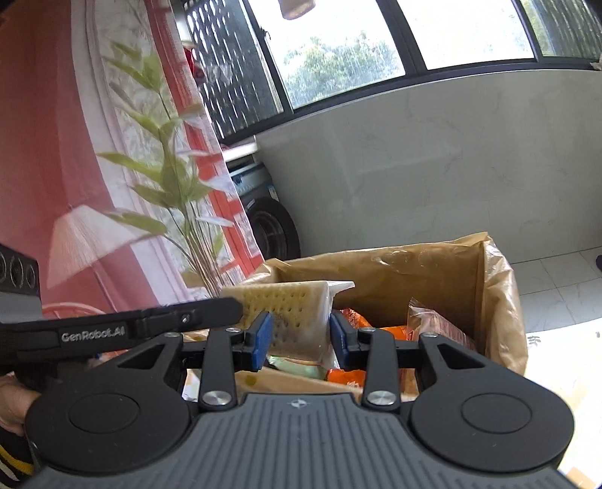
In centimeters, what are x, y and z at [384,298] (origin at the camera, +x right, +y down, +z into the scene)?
(10.4, 5.9, 32.9)

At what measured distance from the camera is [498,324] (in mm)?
153

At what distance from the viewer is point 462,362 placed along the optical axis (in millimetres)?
72

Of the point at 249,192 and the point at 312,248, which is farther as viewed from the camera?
the point at 312,248

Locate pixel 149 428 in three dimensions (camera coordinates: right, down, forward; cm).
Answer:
(-3.0, 3.6, 4.3)

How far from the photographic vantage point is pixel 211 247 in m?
0.755

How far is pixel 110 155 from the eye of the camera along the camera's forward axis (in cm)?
50.9

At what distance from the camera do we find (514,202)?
3.532ft

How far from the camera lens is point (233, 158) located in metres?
1.275

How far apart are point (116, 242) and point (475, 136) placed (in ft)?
4.602

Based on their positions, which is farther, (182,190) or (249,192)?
(249,192)

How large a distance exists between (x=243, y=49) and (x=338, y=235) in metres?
1.290

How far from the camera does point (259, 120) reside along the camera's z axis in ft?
5.073

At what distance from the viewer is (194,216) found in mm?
712

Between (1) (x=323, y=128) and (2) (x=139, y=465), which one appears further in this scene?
(1) (x=323, y=128)

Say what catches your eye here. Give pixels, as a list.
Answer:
- tiled floor (556, 277)

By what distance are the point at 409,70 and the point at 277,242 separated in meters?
1.125

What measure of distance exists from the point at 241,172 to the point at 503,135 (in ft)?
4.147
